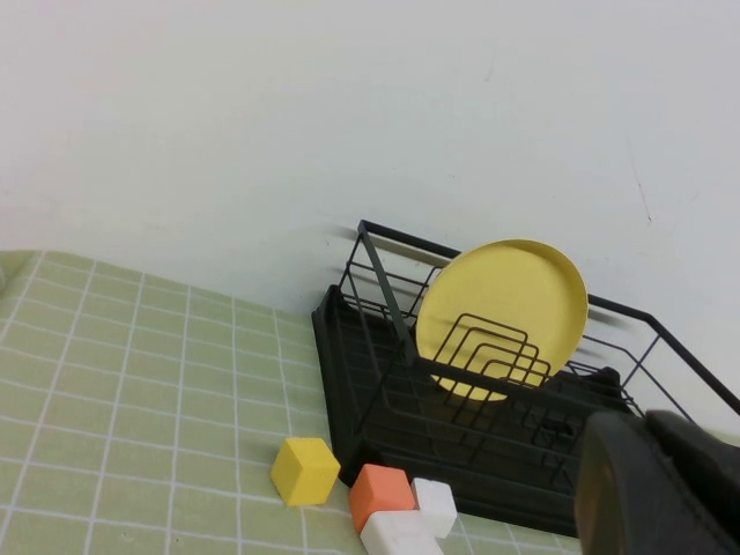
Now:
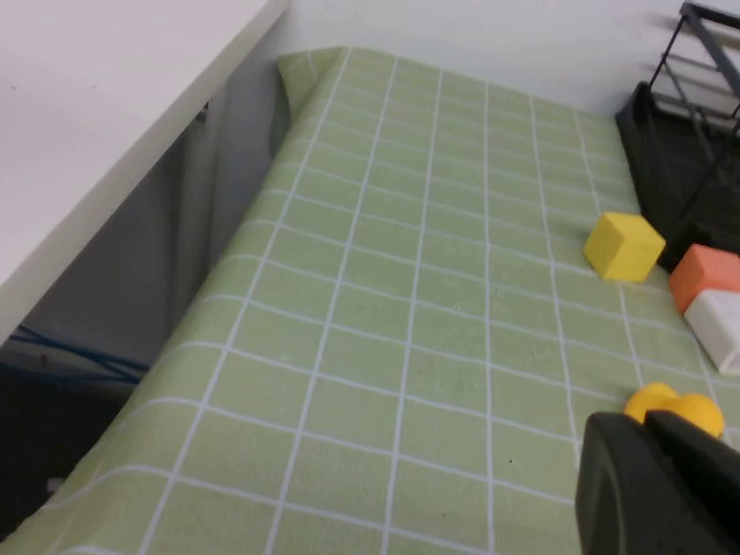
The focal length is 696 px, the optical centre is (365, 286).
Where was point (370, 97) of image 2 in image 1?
[59, 312]
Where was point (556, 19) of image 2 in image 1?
[251, 233]
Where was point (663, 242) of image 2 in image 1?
[338, 464]
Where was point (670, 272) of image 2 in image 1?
[349, 487]
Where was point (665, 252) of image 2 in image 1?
[343, 471]
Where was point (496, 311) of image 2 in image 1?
out of view
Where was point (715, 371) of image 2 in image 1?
out of view
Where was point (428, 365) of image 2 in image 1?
out of view
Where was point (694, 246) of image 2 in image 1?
[366, 466]
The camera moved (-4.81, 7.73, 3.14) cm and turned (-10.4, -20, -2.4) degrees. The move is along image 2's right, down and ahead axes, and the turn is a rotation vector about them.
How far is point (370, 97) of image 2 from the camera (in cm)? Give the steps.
Same point in image 1: (59, 312)
Lens distortion: small
Without the rotation = (59, 312) rotated by (10.4, 20, 2.4) degrees = (320, 180)
Disparity in y = 180 - 97 = 83 px
Pixels from centre = 180 - 286 = -106 px
Depth = (focal length * move down - pixels from centre * move ahead) / disparity = (696 * 7.73 - (-106) * 3.14) / 83 = (5380.08 - (-332.84)) / 83 = 5712.92 / 83 = 68.8 cm
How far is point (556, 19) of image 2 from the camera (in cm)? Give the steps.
Same point in image 1: (251, 233)
Lens distortion: small
Without the rotation = (251, 233) rotated by (10.4, 20, 2.4) degrees = (503, 101)
Disparity in y = 101 - 19 = 82 px
Pixels from centre = 101 - 286 = -185 px
Depth = (focal length * move down - pixels from centre * move ahead) / disparity = (696 * 7.73 - (-185) * 3.14) / 82 = (5380.08 - (-580.9)) / 82 = 5960.98 / 82 = 72.7 cm
